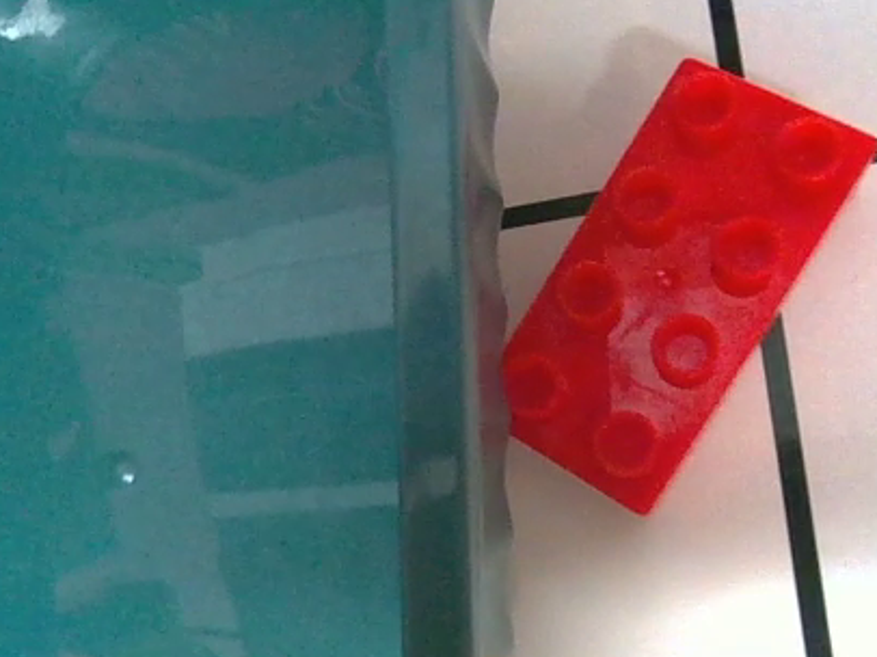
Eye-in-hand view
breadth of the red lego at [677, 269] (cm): 3
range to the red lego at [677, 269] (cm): 13
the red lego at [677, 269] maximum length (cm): 7
